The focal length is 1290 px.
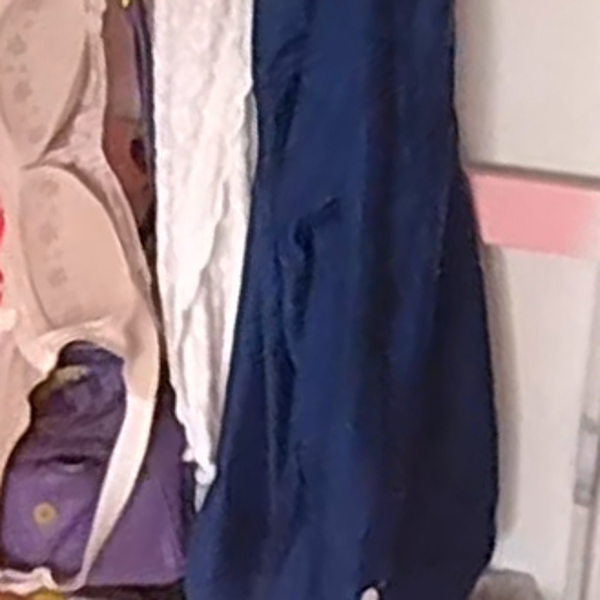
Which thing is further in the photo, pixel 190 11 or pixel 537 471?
pixel 537 471

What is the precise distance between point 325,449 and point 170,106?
0.292 m

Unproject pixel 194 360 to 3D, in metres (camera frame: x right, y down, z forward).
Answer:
(-0.084, 0.047, 1.042)

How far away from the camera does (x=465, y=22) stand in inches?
40.53

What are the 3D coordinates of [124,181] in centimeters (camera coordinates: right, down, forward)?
(-14.5, -9.9, 107.2)

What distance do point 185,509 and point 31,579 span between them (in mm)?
129

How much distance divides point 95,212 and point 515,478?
0.432 meters

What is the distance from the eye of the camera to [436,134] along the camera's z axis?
997 mm

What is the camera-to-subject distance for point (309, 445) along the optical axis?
101.2 centimetres

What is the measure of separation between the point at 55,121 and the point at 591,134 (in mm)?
428

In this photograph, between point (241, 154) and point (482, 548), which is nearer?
point (241, 154)

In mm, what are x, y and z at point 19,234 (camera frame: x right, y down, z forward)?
(-231, -55, 1075)

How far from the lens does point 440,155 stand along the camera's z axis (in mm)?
1009

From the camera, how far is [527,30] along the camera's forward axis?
99.7 cm

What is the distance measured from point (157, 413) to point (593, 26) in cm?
46.0

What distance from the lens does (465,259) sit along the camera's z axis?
108.4 cm

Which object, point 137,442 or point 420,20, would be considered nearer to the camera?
point 420,20

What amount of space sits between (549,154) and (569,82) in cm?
6.3

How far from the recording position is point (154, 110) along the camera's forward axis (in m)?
1.052

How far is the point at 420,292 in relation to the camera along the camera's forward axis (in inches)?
40.29

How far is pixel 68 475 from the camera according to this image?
1061 millimetres
